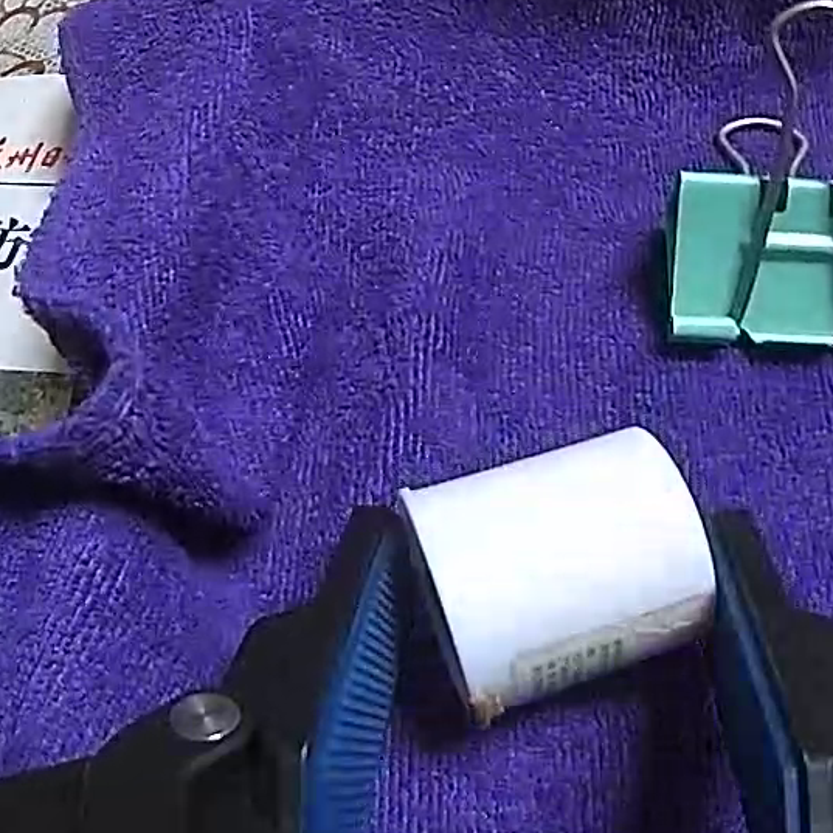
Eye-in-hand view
Q1. In terms of the image's left and right, which way does the green binder clip go to reach the white roll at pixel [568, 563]?
A1. Left.

Q2. Using the white roll as the baseline, is the purple towel at pixel [345, 248] closer to the camera or farther from it?
A2. Farther.

Q3. If the white roll stays put, which way does the purple towel at pixel [345, 248] go to reach it, right or left?
A3. Right.

